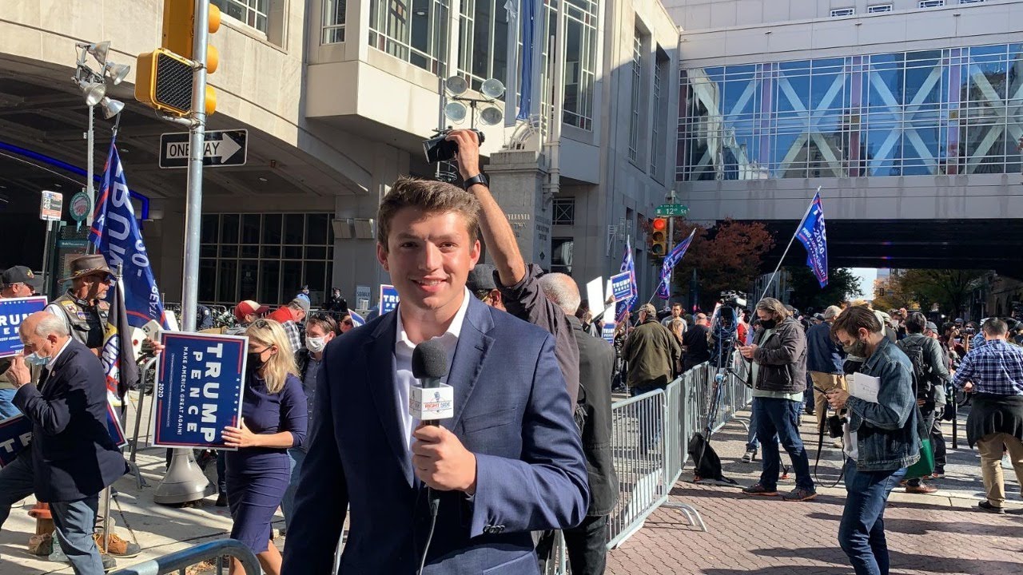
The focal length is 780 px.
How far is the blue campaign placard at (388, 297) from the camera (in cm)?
920.7
